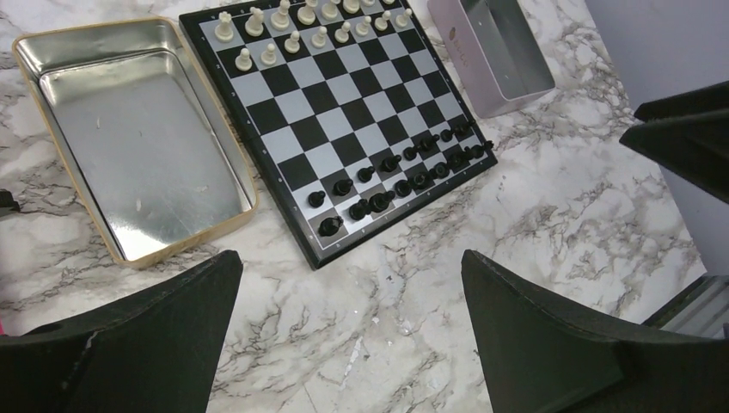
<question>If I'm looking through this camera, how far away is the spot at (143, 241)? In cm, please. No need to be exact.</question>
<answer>32</answer>
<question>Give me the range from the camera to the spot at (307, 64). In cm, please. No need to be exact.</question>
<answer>41</answer>
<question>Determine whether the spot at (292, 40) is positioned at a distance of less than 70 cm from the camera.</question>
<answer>Yes</answer>
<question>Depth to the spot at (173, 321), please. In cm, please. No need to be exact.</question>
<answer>10</answer>
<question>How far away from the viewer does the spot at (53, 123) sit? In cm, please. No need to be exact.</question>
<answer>30</answer>
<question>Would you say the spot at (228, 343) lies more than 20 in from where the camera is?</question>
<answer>No</answer>
